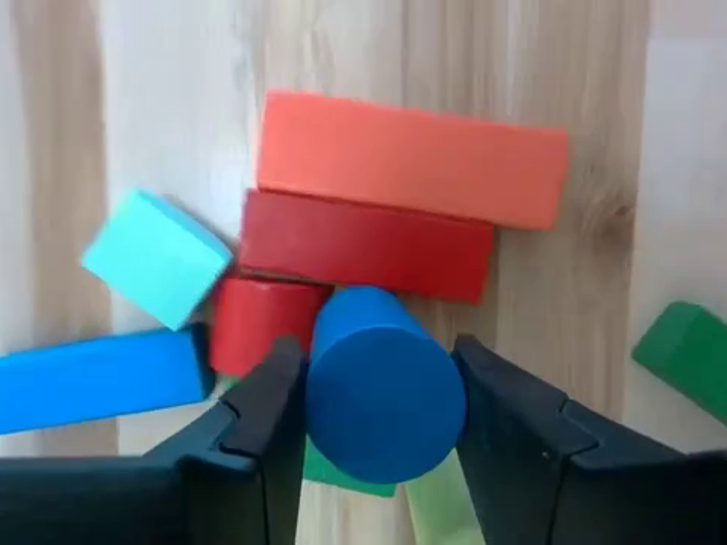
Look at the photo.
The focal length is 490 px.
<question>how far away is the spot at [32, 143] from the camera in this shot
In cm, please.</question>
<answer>Roughly 15.6 cm from the viewpoint.</answer>
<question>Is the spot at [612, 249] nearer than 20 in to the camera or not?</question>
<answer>yes</answer>
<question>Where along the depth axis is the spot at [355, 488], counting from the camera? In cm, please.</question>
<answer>16.0 cm from the camera.</answer>
